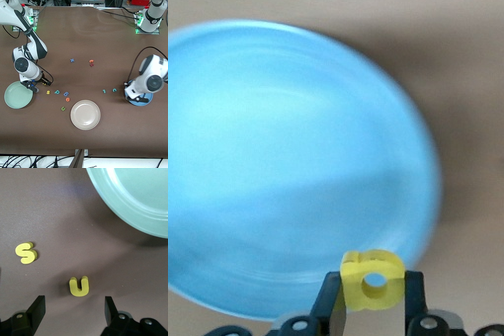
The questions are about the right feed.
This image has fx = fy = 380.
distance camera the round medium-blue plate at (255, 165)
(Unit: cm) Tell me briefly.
Roughly 25.1 centimetres from the viewpoint.

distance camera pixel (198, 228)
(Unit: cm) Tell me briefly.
Roughly 27.0 centimetres from the viewpoint.

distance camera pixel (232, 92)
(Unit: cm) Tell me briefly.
Roughly 23.3 centimetres from the viewpoint.

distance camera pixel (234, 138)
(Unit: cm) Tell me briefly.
Roughly 24.5 centimetres from the viewpoint.

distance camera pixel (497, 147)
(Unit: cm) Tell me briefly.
Roughly 23.5 centimetres from the viewpoint.

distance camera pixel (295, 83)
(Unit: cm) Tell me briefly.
Roughly 22.6 centimetres from the viewpoint.

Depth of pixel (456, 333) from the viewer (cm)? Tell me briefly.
The camera is 11.9 centimetres from pixel (456, 333).

